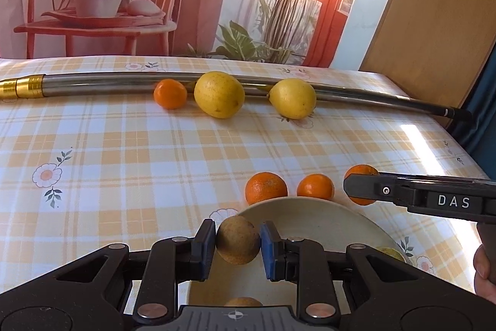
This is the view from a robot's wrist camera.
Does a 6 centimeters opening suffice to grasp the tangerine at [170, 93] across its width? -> yes
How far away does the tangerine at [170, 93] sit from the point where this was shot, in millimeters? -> Close to 326 millimeters.
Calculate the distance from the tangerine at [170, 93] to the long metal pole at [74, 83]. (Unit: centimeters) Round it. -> The distance is about 13 centimeters.
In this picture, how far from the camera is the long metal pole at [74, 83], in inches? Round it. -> 12 inches, roughly.
